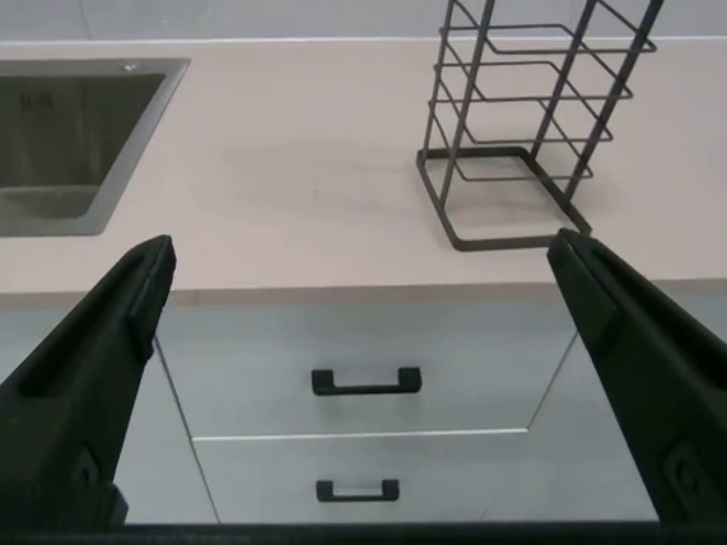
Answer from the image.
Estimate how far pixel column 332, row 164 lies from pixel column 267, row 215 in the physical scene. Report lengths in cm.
9.8 centimeters
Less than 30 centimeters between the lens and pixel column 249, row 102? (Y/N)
N
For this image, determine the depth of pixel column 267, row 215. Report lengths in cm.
41.1 centimeters
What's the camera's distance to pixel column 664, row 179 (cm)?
47.9 centimeters
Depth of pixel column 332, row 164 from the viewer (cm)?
47.3 centimeters
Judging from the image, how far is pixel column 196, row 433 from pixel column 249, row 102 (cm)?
37.1 centimeters
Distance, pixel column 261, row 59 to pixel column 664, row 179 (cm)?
49.6 centimeters
